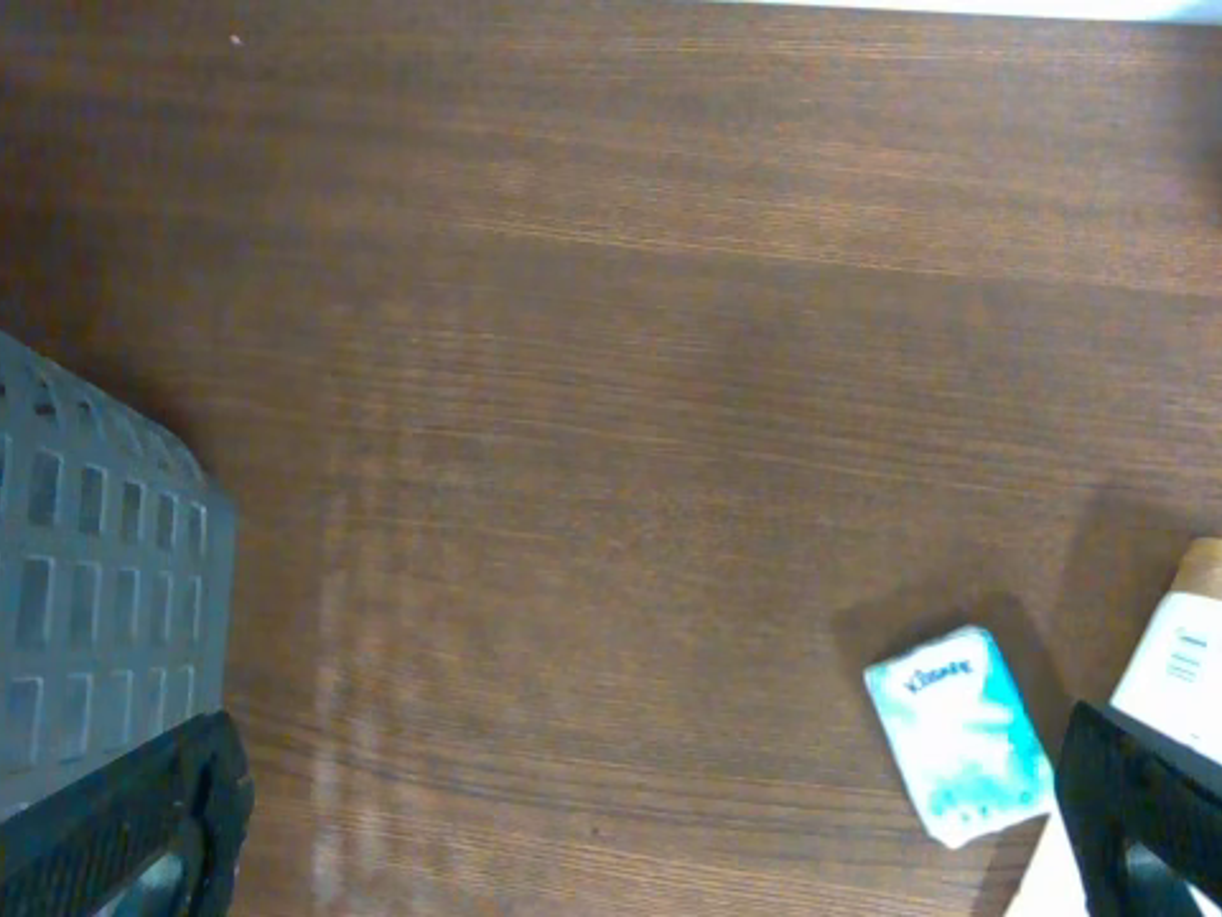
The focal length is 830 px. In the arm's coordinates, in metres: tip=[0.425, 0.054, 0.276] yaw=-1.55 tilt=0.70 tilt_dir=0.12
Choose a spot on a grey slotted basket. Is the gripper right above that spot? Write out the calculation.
Grey slotted basket: pixel (36, 513)
Going straight down, the gripper lands at: (709, 687)
Error right in the picture ≈ -0.209 m
Error up in the picture ≈ 0.054 m
Picture right, in the arm's axes = (cos(yaw), sin(yaw)) = (cos(-1.55), sin(-1.55)) = (0.021, -1.000)
Picture up, in the arm's axes = (-sin(yaw), cos(yaw)) = (1.000, 0.021)
Move = error right * picture right + error up * picture up = -0.209 * (0.021, -1.000) + 0.054 * (1.000, 0.021) = (0.050, 0.210) m
Goal = tip + move = (0.425, 0.054) + (0.050, 0.210) = (0.475, 0.264) m
Length of the move = sqrt(0.050^2 + 0.210^2) = 0.216 m
Lined up (within 0.02 m)? 0.216 >= 0.02, so no
